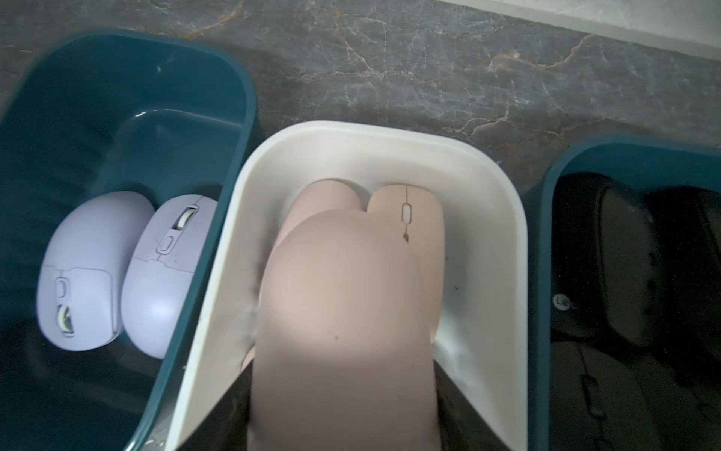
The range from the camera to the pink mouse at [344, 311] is 0.070 m.
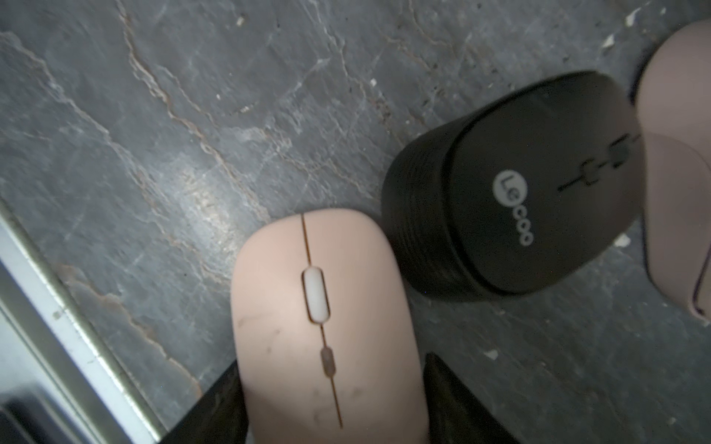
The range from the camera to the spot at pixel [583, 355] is 0.108 m.
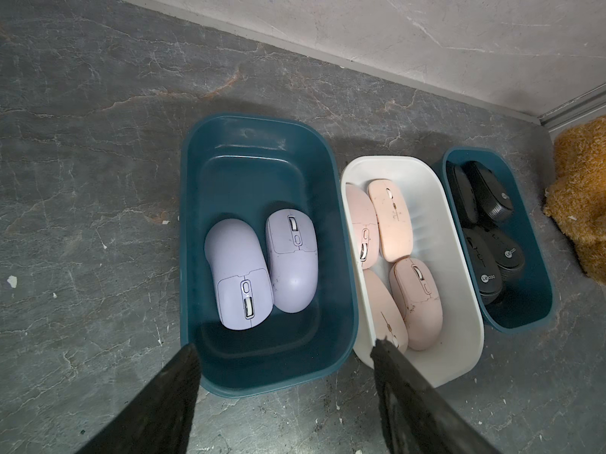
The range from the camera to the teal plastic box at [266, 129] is 0.287 m.
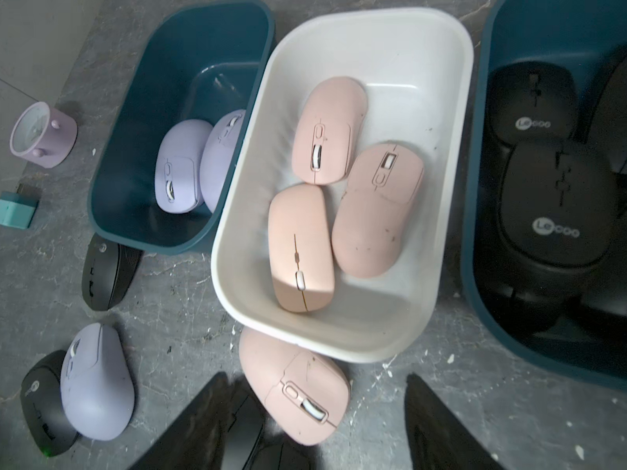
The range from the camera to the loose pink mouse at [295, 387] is 0.197 m.
